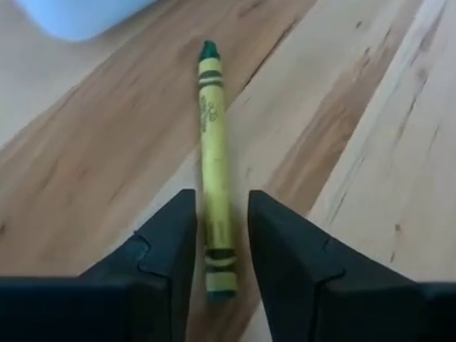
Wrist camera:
Please tell me how long the yellow-green crayon at pixel (214, 155) is. Round it.
0.08 metres
